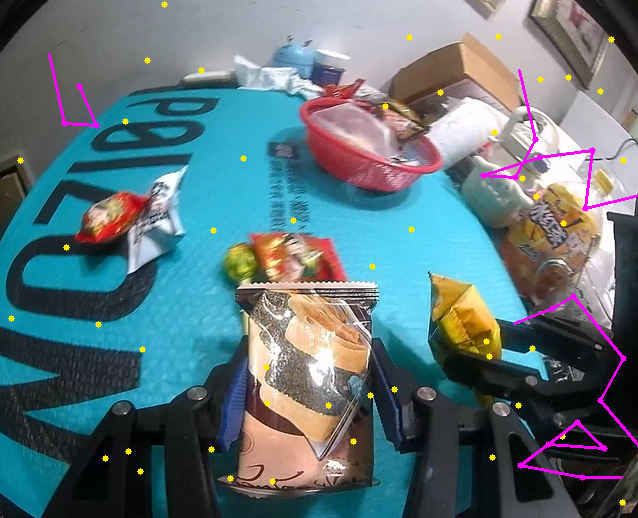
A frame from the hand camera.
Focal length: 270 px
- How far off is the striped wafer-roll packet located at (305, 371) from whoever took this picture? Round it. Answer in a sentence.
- The striped wafer-roll packet located at (305, 371) sits 10 centimetres from the camera.
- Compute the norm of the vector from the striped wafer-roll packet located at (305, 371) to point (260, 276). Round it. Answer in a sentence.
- The direct distance between the striped wafer-roll packet located at (305, 371) and point (260, 276) works out to 8 centimetres.
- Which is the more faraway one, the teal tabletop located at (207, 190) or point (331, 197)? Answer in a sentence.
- Seen from the camera, of the teal tabletop located at (207, 190) and point (331, 197) the further one is point (331, 197).
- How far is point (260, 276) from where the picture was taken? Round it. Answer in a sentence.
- Measured from the camera, point (260, 276) is 17 centimetres away.
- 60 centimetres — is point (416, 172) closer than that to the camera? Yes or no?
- Yes.
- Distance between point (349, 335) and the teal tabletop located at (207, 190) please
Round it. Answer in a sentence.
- In the real scene, point (349, 335) and the teal tabletop located at (207, 190) are separated by 20 centimetres, point to point.
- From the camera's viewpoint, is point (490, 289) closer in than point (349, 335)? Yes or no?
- No.
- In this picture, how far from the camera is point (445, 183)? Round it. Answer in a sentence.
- Looking through the camera, point (445, 183) is about 35 centimetres away.
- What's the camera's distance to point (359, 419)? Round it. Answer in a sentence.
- The distance from the camera to point (359, 419) is 9 centimetres.
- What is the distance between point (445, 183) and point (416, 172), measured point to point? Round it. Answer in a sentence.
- A straight line from point (445, 183) to point (416, 172) would be 15 centimetres long.
